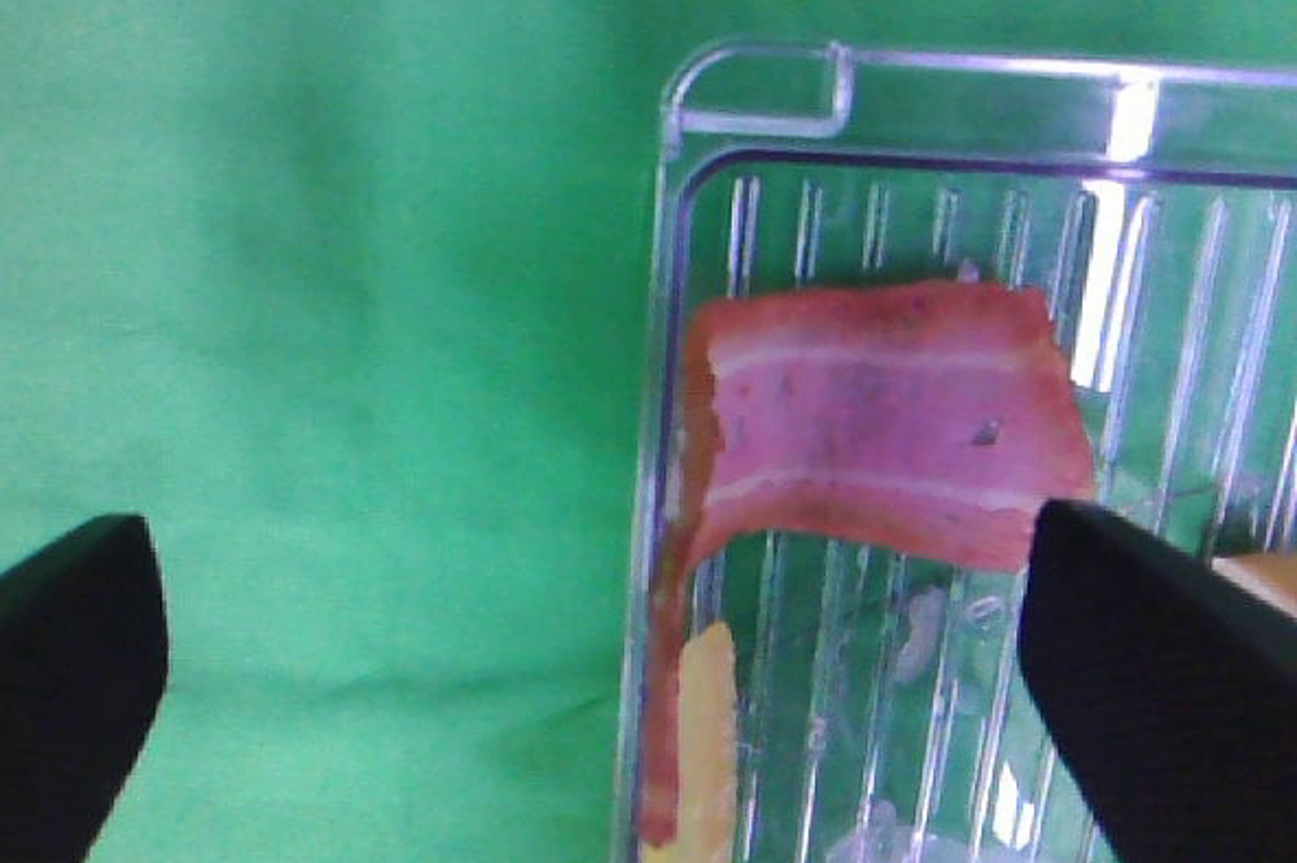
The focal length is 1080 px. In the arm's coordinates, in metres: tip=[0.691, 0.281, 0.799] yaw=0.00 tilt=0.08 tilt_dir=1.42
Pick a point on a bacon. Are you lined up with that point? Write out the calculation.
Bacon: pixel (881, 458)
Going straight down, the gripper lands at: (580, 375)
Gap right in the picture ≈ 0.051 m
Gap up in the picture ≈ -0.011 m
Picture right, in the arm's axes = (cos(yaw), sin(yaw)) = (cos(0.00), sin(0.00)) = (1.000, 0.000)
Picture up, in the arm's axes = (-sin(yaw), cos(yaw)) = (0.000, 1.000)
Move = gap right × picture right + gap up × picture up = 0.051 × (1.000, 0.000) + (-0.011) × (0.000, 1.000) = (0.051, -0.011) m
Target = tip + move = (0.691, 0.281) + (0.051, -0.011) = (0.742, 0.270) m
Distance to move = √(0.051² + (-0.011)²) = 0.052 m
Lined up (within 0.02 m)? 0.052 ≥ 0.02, so no
